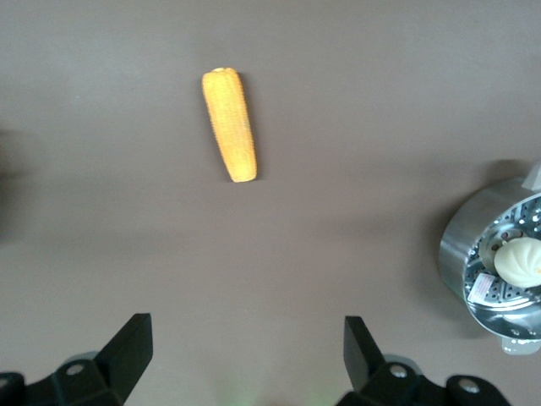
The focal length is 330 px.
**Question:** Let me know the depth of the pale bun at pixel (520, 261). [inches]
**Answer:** Roughly 19.5in from the viewpoint.

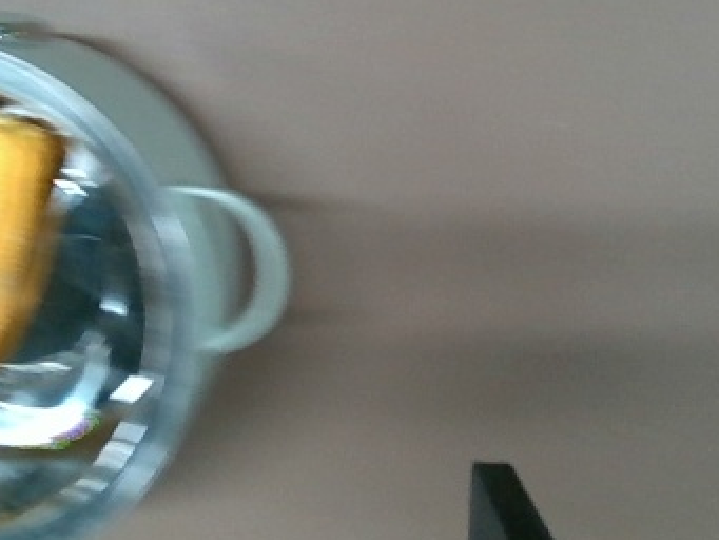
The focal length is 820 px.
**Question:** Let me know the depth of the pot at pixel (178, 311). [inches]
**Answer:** Roughly 12.8in from the viewpoint.

